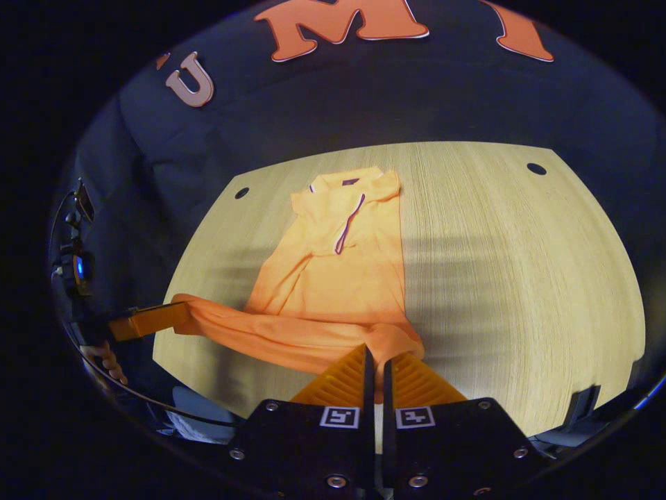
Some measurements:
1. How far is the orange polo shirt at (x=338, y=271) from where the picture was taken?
Looks like 326 mm.
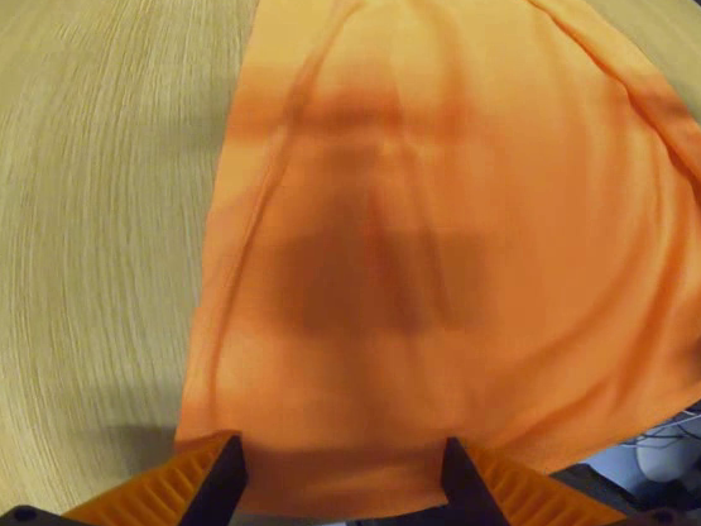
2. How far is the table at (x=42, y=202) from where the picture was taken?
Looks like 159 mm.
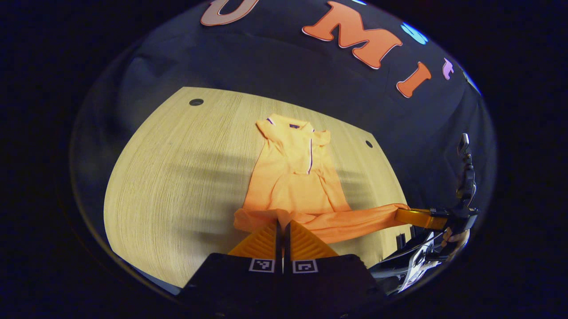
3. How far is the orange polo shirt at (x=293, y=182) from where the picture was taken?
Looks like 350 mm.
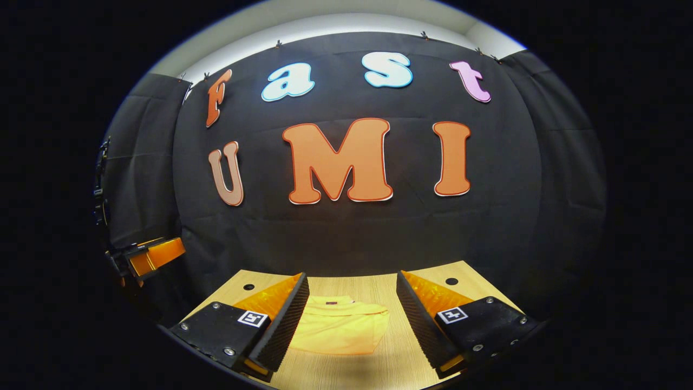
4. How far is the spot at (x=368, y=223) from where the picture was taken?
Looks like 587 mm.
